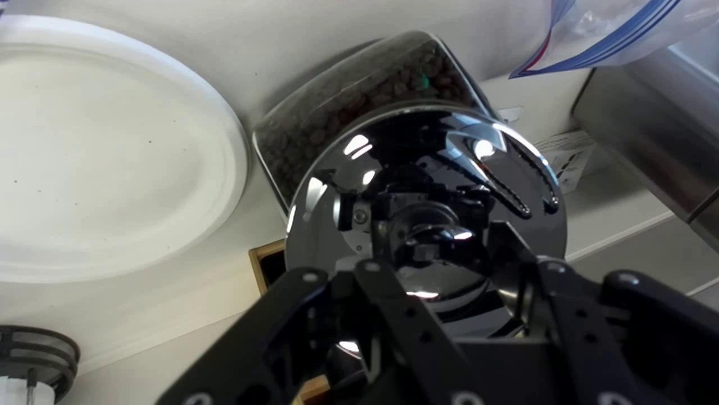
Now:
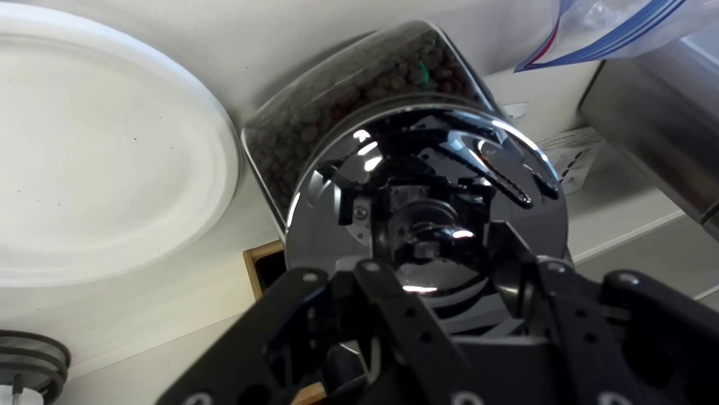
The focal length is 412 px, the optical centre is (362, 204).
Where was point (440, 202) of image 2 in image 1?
[439, 204]
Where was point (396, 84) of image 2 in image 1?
[398, 90]
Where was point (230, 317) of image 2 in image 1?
[234, 315]
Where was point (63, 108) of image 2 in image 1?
[84, 112]
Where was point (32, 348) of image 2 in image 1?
[44, 343]
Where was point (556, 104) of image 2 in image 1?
[550, 108]
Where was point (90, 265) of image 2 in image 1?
[103, 262]
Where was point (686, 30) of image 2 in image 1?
[673, 38]
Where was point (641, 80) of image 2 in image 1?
[630, 85]
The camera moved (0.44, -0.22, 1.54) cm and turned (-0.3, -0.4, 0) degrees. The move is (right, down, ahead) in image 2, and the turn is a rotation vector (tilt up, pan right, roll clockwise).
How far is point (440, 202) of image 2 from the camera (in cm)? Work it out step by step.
Match in image 1: (439, 204)
Lens distortion: small
Without the rotation = (439, 204) rotated by (0.3, 0.4, 0) degrees = (442, 202)
Parallax in x = 442 - 440 = 2 px, too small to triangulate
Estimated depth: about 18.4 cm
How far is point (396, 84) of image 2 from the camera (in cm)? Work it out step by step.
Match in image 1: (398, 90)
Lens distortion: small
Without the rotation = (398, 90) rotated by (0.3, 0.4, 0) degrees = (401, 88)
Parallax in x = 401 - 396 = 5 px, too small to triangulate
Estimated depth: about 21.3 cm
